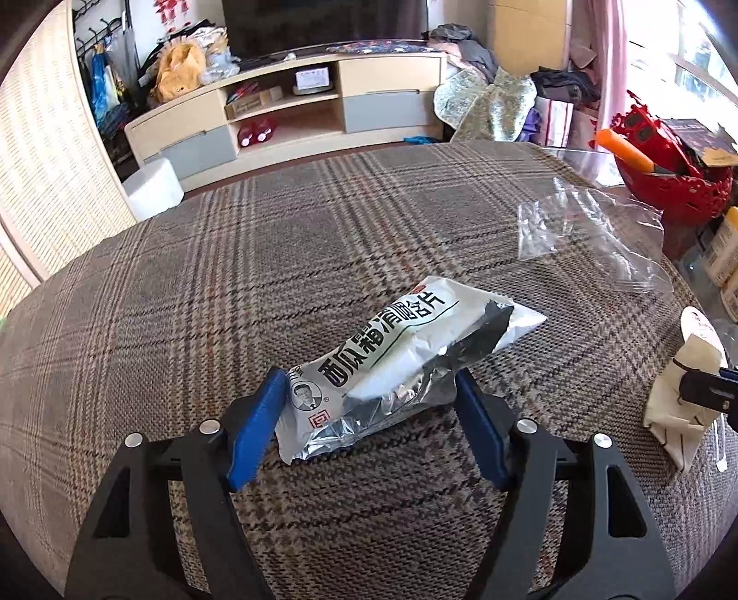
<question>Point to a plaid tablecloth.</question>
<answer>(231, 286)</answer>
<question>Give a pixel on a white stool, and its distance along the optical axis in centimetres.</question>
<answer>(152, 189), 76.0 cm</answer>
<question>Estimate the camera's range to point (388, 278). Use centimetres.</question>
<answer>about 16.3 cm</answer>
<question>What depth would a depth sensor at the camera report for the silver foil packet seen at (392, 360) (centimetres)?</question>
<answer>about 8.8 cm</answer>
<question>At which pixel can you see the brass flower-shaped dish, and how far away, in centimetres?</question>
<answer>can't see any brass flower-shaped dish</answer>
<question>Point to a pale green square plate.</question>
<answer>can't see any pale green square plate</answer>
